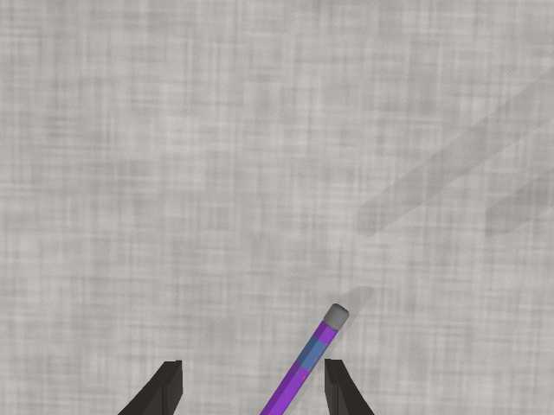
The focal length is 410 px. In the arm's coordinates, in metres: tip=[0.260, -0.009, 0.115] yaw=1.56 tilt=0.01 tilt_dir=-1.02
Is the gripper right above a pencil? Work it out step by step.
Pencil: at (306, 360)
Going straight down, the gripper lands at: (260, 329)
Gap right in the image: about 0.021 m
Gap up in the image: about -0.012 m
Image right, in the arm's axes = (cos(yaw), sin(yaw)) = (cos(1.56), sin(1.56)) = (0.011, 1.000)
Image up, in the arm's axes = (-sin(yaw), cos(yaw)) = (-1.000, 0.011)
Move = gap right * image right + gap up * image up = 0.021 * (0.011, 1.000) + (-0.012) * (-1.000, 0.011) = (0.012, 0.021) m
Target = tip + move = (0.260, -0.009) + (0.012, 0.021) = (0.272, 0.012) m
Length of the move = sqrt(0.012^2 + 0.021^2) = 0.024 m
Lined up (within 0.02 m)? 0.024 >= 0.02, so no
